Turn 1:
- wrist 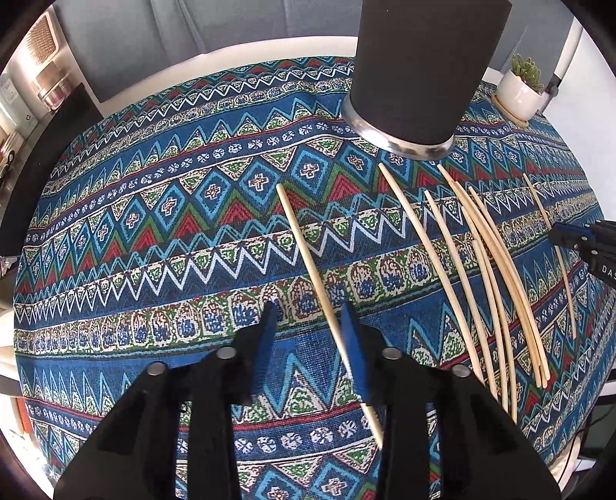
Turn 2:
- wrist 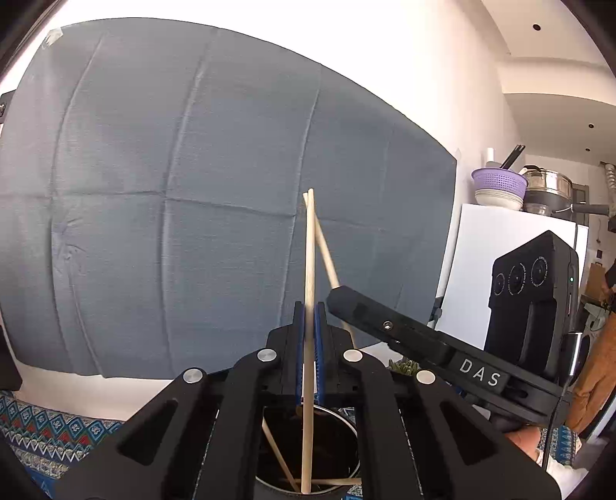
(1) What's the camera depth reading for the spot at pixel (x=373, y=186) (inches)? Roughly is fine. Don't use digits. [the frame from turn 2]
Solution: nineteen inches
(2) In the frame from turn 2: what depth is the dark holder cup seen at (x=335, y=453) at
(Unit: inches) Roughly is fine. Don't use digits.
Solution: six inches
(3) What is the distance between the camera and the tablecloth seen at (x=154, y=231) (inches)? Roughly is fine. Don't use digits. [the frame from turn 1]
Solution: six inches
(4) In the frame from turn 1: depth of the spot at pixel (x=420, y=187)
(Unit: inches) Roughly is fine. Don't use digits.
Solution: seven inches
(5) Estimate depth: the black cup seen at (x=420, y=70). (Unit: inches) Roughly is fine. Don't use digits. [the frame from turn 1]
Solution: four inches
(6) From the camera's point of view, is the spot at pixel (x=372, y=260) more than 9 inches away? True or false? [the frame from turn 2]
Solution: true
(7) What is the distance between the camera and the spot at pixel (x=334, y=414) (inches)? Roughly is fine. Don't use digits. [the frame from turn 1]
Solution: four inches
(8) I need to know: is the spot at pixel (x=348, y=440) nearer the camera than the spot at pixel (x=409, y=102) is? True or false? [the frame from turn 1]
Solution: true
